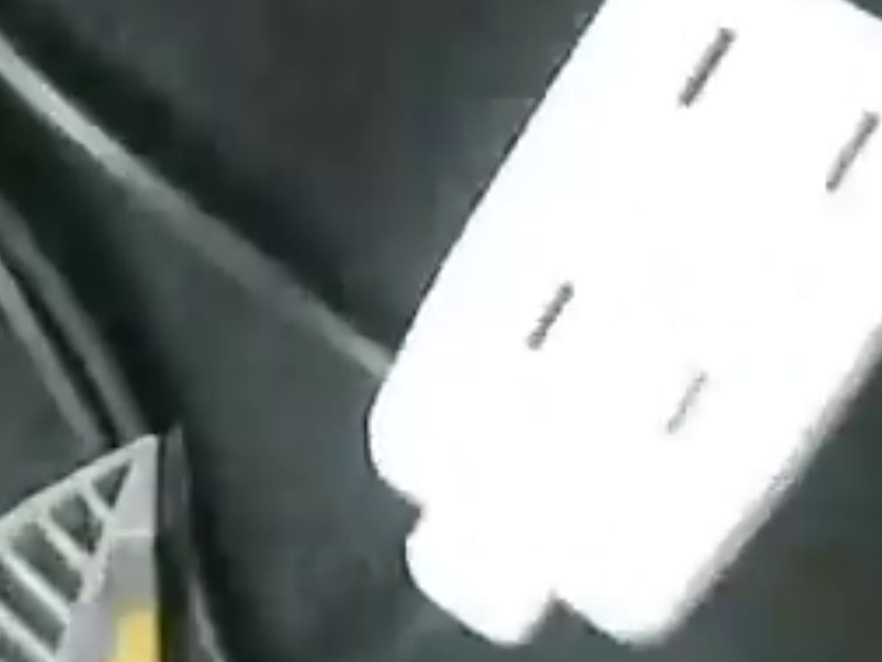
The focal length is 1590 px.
Length of the outlet block (longest side)?
Answer:
61 mm
Ignore everything else; how wide is the outlet block?
Answer:
34 mm
